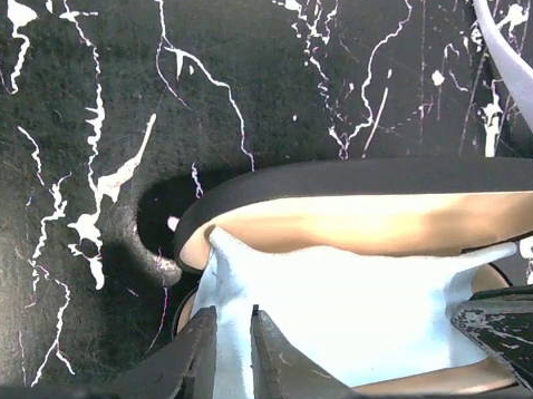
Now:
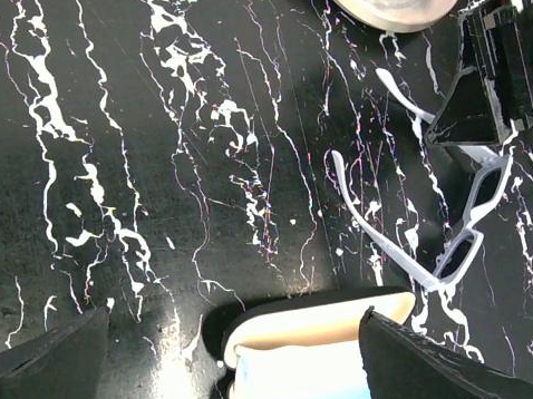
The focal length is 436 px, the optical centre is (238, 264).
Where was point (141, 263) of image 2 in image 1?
out of view
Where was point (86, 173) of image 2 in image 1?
out of view
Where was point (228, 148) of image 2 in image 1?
out of view
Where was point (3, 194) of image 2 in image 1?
out of view
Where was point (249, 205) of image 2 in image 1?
out of view
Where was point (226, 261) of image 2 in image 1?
[226, 23]
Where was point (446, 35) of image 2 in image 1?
out of view
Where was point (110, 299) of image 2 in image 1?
out of view
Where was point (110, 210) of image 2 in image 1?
out of view
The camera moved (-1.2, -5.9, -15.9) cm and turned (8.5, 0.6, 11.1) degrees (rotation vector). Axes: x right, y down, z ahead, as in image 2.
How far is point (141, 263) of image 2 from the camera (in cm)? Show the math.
Match in image 1: out of view, so can't triangulate
Depth by eye: about 30.7 cm
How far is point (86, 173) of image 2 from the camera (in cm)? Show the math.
Match in image 1: out of view, so can't triangulate
Depth by eye: about 30.0 cm
